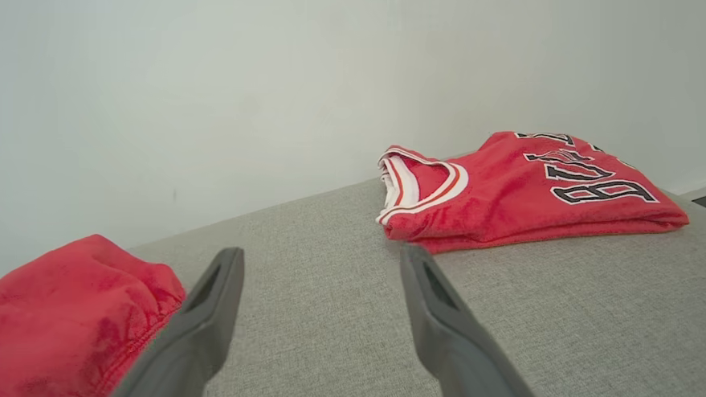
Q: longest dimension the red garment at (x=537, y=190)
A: approx. 20.3 cm
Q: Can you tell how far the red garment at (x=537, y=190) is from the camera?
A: approx. 30.0 cm
